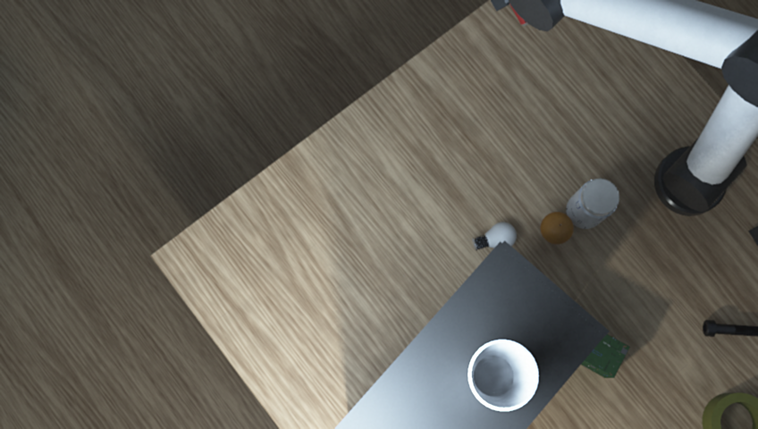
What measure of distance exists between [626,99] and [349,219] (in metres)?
0.591

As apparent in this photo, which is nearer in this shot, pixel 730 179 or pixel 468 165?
pixel 730 179

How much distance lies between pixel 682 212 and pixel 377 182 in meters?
0.580

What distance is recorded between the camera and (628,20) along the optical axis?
4.276 feet

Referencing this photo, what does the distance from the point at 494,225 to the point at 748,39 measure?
61.6cm

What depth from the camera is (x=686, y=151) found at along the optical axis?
164.8cm

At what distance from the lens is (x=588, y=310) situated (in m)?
1.695

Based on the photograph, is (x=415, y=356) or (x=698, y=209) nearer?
(x=415, y=356)

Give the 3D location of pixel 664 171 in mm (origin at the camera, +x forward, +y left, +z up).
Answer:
(1709, -541, 82)

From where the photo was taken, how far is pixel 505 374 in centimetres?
115.6

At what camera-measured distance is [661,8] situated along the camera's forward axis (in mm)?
1273

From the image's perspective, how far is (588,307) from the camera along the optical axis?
1.696m

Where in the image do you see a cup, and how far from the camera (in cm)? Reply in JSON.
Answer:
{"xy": [503, 375], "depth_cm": 115.6}

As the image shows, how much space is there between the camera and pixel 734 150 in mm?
1444

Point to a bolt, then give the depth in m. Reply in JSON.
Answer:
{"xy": [728, 329], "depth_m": 1.662}

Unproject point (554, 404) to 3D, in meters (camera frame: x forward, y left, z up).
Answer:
(1.663, -0.324, -0.350)

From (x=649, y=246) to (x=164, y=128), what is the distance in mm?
1455

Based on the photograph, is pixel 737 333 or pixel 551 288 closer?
pixel 551 288

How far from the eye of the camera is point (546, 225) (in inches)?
66.03
